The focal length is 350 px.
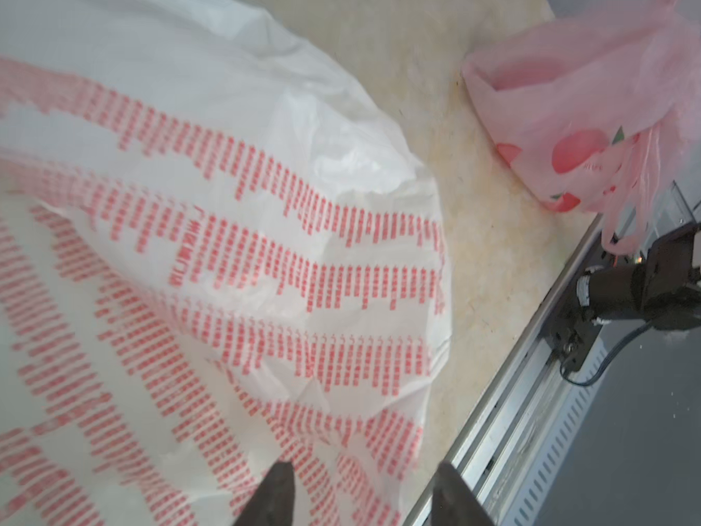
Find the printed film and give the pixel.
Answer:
(220, 268)

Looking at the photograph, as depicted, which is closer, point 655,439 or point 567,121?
point 567,121

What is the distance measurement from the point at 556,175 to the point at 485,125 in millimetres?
94

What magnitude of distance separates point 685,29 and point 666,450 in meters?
0.499

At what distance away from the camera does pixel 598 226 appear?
479 mm

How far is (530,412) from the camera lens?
0.390m

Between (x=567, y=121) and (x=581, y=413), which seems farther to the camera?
(x=581, y=413)

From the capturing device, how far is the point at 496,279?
1.301 ft

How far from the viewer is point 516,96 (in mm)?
355

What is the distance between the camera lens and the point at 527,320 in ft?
1.338

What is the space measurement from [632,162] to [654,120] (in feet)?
0.220

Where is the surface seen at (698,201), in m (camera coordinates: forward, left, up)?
(0.602, -0.601, 0.100)

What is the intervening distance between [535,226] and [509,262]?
2.61 inches

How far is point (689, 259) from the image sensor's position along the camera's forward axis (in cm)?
31.2

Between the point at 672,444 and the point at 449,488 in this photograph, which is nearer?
the point at 449,488

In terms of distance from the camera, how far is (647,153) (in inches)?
14.07

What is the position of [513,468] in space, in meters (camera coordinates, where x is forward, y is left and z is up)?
(0.368, -0.175, -0.206)

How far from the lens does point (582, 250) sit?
1.507 feet
